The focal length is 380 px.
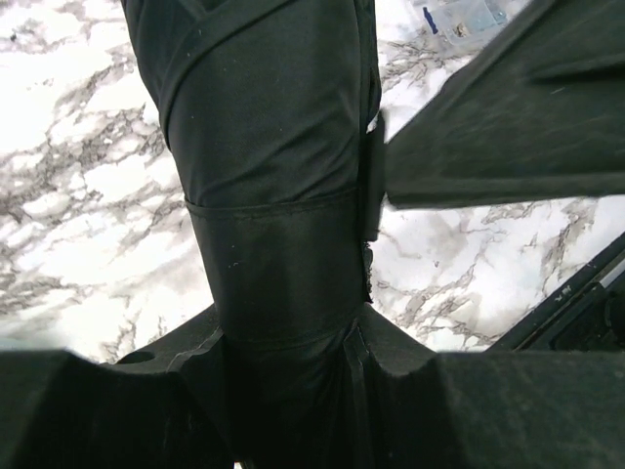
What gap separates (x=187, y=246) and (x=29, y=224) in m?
0.145

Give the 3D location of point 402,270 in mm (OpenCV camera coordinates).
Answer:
(95, 34, 417)

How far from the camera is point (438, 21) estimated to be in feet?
1.510

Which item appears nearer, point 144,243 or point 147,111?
point 144,243

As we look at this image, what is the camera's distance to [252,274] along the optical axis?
8.6 cm

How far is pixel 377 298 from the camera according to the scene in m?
0.405

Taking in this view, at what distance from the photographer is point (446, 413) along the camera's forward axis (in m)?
0.032

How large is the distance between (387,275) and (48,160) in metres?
0.359

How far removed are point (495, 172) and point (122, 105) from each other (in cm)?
41.5

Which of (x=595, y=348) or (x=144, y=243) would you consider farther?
(x=595, y=348)

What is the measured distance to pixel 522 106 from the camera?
75 millimetres

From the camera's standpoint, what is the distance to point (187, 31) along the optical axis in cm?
8.0

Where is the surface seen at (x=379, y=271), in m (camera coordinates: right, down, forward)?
(0.069, 0.034, 0.411)

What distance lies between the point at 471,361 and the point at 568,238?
52.7 centimetres

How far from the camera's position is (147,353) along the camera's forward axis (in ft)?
0.279

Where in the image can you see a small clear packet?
[459,19]

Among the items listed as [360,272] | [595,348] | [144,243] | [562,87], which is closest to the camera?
[562,87]

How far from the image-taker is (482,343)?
1.369ft
